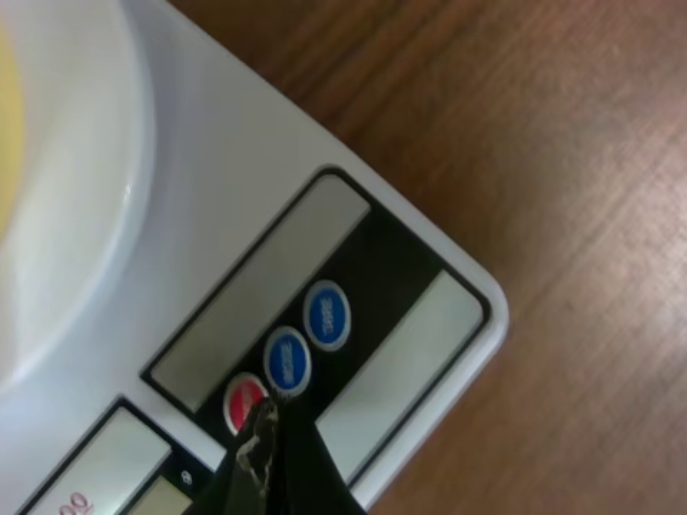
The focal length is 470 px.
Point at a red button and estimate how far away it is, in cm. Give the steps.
Position in the image: (245, 394)
Edges: (225, 418), (257, 377)
Apparent span = √((257 − 225)² + (418 − 377)²) = 52 px
True span ≈ 1.2 cm
Distance from the camera = focal length × true span ÷ apparent span = 470 × 1.2 ÷ 52 = 10.8 cm
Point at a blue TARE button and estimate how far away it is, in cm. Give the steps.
Position in the image: (327, 309)
Edges: (327, 281), (327, 351)
Apparent span = 351 − 281 = 70 px
True span ≈ 1.7 cm
Distance from the camera = focal length × true span ÷ apparent span = 470 × 1.7 ÷ 70 = 11.4 cm
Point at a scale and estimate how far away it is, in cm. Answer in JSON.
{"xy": [295, 288], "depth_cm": 11.1}
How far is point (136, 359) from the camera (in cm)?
10.8
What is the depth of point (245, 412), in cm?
10.9
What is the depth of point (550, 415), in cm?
12.5
